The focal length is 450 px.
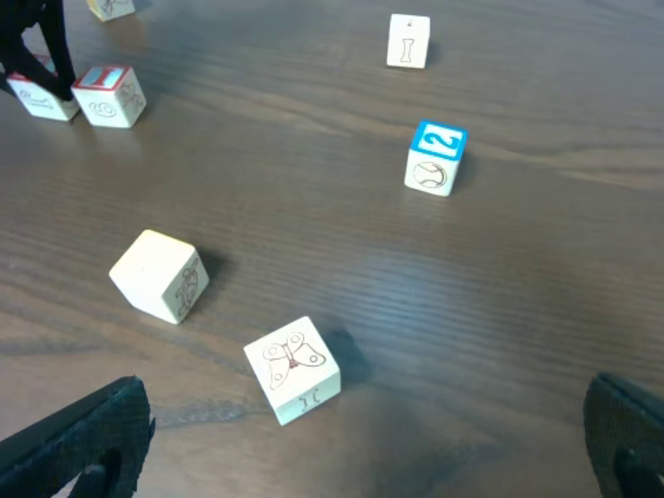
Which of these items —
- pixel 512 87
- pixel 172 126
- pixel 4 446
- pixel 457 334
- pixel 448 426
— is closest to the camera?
pixel 4 446

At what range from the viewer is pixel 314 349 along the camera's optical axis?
18.8cm

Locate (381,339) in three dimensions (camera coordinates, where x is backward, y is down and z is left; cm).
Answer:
(-21.9, 4.4, -2.4)

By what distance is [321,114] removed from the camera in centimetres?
32.1

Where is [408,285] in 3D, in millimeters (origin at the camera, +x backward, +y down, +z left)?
(-237, 20, -41)

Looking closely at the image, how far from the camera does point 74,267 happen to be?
249mm

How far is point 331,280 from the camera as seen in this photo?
240 millimetres

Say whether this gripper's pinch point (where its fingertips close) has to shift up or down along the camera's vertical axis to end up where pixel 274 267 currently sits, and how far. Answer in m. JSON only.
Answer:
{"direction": "up", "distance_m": 0.024}

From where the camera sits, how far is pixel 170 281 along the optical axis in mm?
207

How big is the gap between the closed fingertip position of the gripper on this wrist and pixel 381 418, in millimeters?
112

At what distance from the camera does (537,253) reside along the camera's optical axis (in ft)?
0.808

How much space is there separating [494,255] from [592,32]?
0.279 meters

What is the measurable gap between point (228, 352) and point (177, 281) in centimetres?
4.1

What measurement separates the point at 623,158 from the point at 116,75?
13.39 inches

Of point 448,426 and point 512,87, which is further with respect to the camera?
point 512,87

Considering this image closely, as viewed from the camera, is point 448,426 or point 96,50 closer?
point 448,426

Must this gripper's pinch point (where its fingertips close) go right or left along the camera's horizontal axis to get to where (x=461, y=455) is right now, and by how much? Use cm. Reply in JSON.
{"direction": "right", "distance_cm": 4.9}

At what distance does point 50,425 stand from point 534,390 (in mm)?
192

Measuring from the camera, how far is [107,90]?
290mm

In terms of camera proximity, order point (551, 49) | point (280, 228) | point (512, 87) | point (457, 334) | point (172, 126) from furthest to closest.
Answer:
point (551, 49) > point (512, 87) > point (172, 126) > point (280, 228) > point (457, 334)

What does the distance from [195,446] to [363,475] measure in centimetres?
7.2

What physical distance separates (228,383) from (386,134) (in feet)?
0.626

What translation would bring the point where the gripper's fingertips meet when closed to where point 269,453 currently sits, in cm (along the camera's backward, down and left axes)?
(-9.7, 5.2, 3.2)

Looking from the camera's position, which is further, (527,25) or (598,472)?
(527,25)

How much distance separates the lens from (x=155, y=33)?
1.267 ft

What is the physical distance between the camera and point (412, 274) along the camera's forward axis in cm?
24.0

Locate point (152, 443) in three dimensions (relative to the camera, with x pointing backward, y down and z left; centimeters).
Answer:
(-19.5, 8.3, 7.6)
